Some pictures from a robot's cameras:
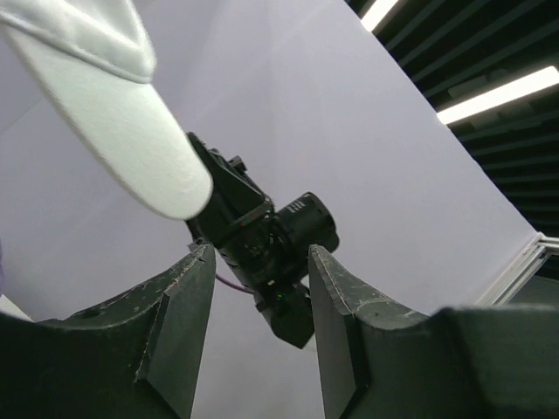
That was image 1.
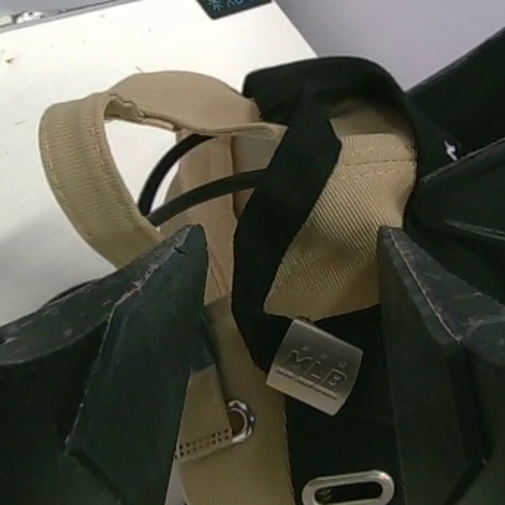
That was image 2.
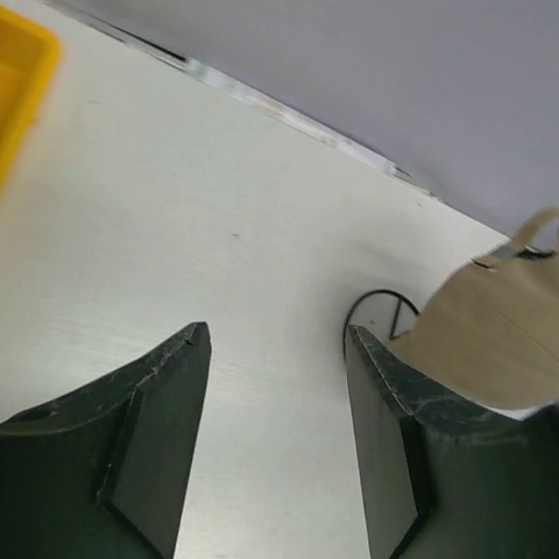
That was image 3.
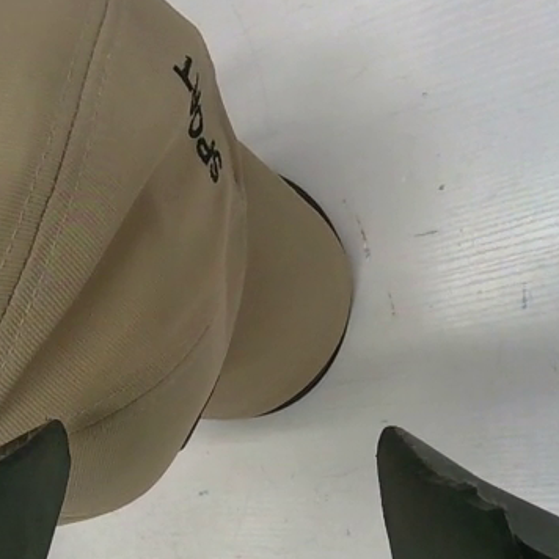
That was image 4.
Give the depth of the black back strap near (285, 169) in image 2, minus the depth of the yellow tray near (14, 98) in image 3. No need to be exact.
-250 mm

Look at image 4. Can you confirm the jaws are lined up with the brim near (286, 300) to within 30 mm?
nope

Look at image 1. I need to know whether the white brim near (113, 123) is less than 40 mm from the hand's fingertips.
nope

